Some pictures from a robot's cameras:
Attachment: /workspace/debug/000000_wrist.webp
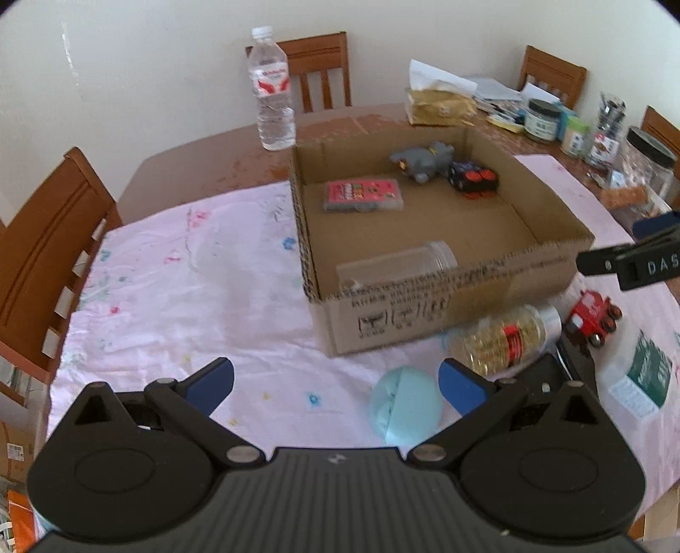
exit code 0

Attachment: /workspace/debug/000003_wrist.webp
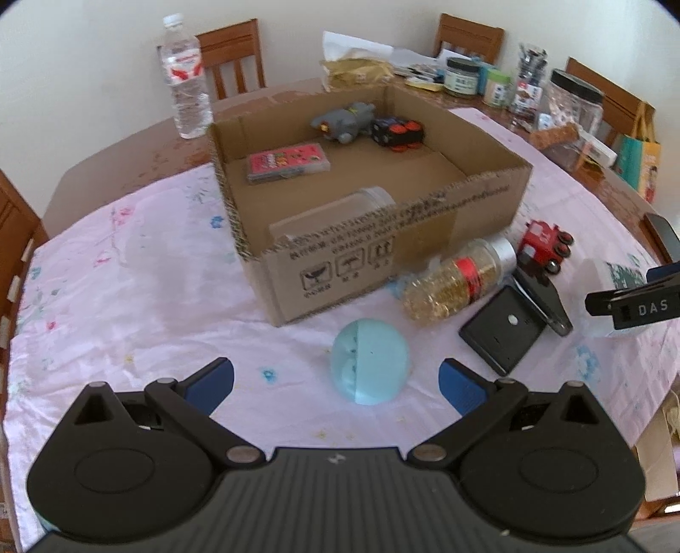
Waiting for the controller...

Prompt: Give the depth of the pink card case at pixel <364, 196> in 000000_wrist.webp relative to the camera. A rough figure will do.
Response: It's roughly 342 mm from the lens.

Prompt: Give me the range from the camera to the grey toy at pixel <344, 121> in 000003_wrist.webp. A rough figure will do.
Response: That's 327 mm.

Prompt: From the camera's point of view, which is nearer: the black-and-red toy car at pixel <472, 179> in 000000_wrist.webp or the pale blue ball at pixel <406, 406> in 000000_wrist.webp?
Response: the pale blue ball

